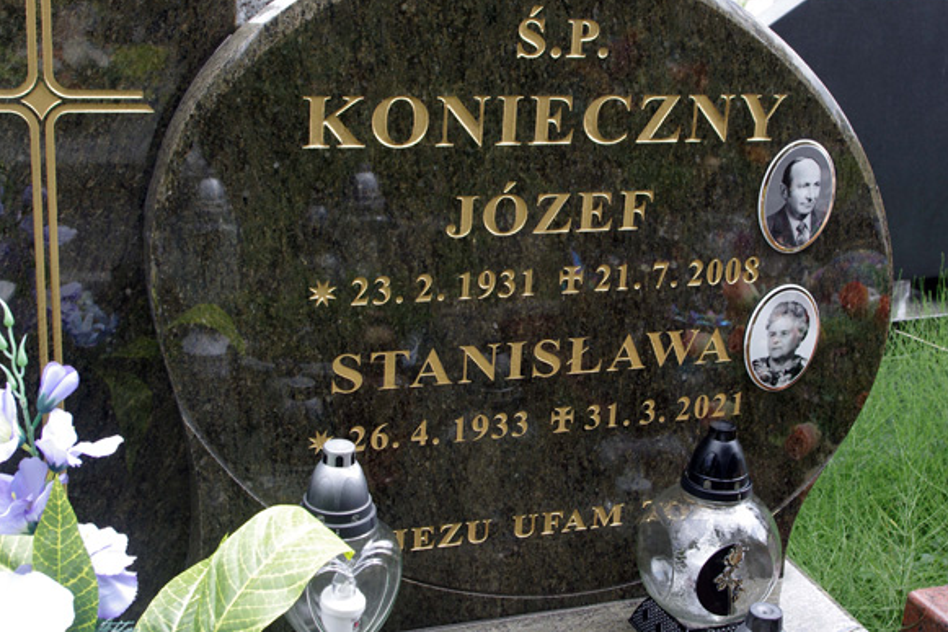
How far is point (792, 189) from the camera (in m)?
1.556
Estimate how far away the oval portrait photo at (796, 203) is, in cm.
156.3
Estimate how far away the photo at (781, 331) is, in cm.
161.1
